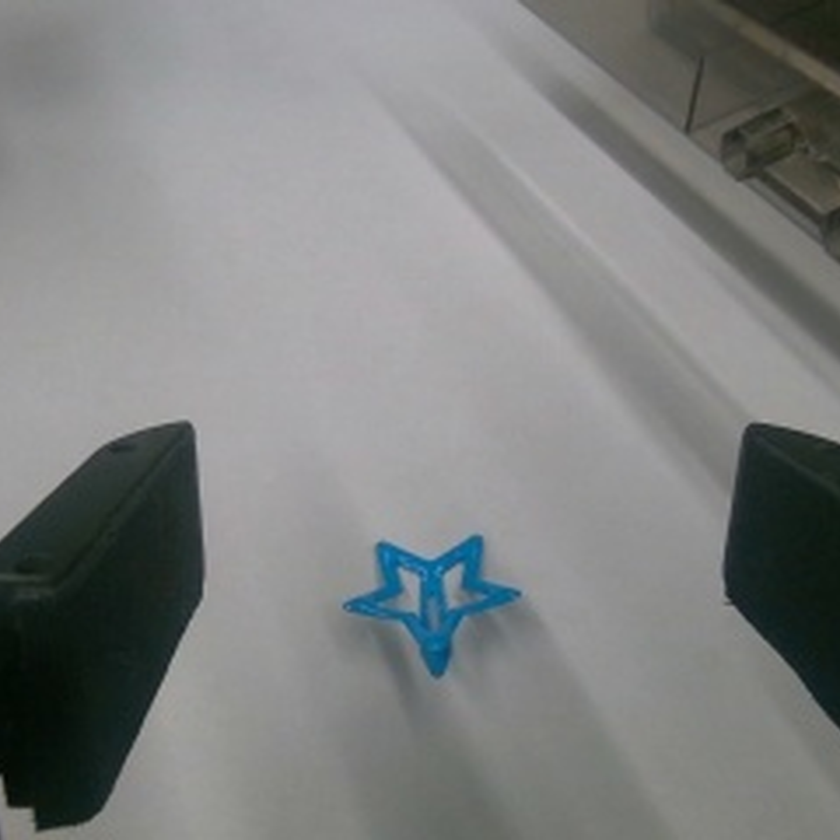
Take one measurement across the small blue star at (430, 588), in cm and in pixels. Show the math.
Actual size ≈ 2.3 cm
Edges: (401, 619), (482, 537)
Size in the image = sqrt((482 - 401)^2 + (619 - 537)^2) = 115 px
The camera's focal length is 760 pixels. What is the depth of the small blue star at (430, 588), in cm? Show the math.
Depth = focal length * actual size / size in the image = 760 * 2.3 / 115 = 15.2 cm
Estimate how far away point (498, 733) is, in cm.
13.2
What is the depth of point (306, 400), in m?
0.175
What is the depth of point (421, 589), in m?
0.145
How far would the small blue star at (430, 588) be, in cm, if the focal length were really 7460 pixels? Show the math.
Depth = focal length * actual size / size in the image = 7460 * 2.3 / 115 = 149.2 cm
